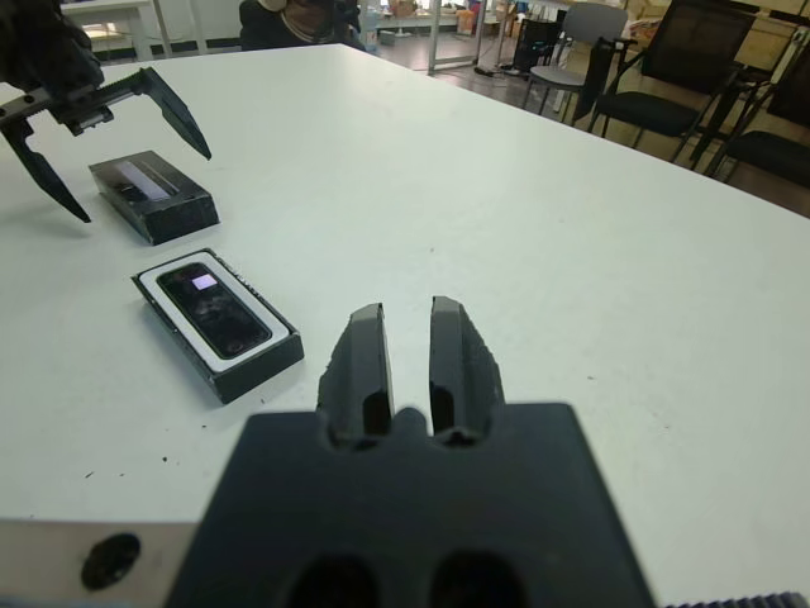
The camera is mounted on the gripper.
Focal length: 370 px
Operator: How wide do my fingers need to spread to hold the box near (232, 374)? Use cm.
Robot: ~5 cm
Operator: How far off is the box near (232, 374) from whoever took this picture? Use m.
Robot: ~0.19 m
